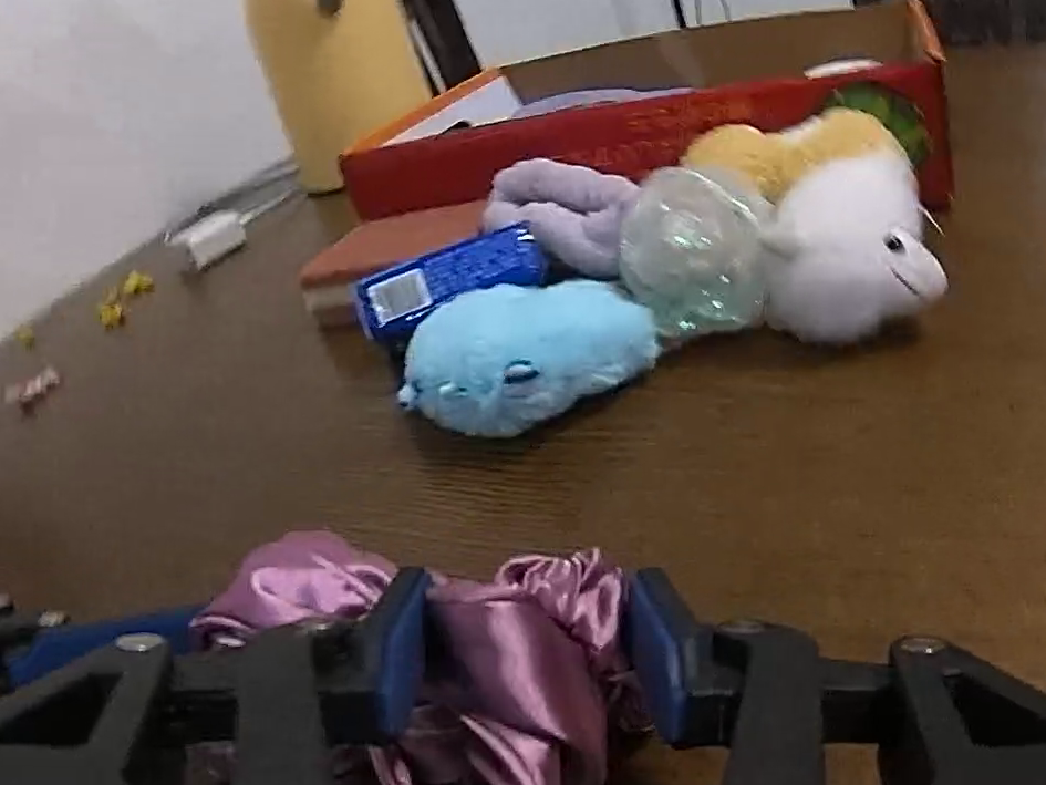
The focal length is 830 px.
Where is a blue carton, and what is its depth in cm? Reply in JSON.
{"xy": [447, 281], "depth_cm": 32.2}
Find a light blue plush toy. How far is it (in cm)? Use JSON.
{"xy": [530, 353], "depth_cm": 26.4}
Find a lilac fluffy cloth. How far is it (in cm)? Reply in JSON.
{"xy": [569, 209], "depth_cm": 34.5}
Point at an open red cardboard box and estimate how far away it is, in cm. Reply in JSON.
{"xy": [641, 143], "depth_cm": 37.8}
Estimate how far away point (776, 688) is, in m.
0.08
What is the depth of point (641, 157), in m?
0.38
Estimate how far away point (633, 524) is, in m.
0.23
